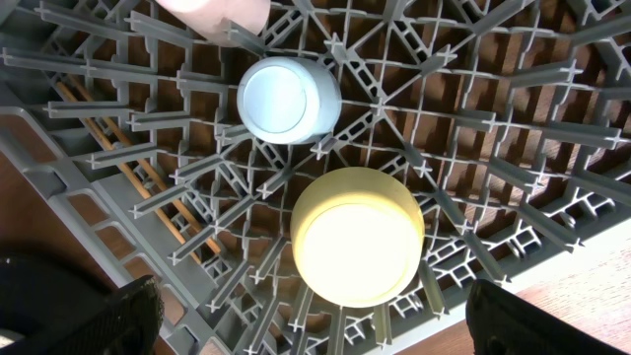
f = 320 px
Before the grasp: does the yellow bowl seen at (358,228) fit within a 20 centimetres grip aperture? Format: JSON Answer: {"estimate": true}
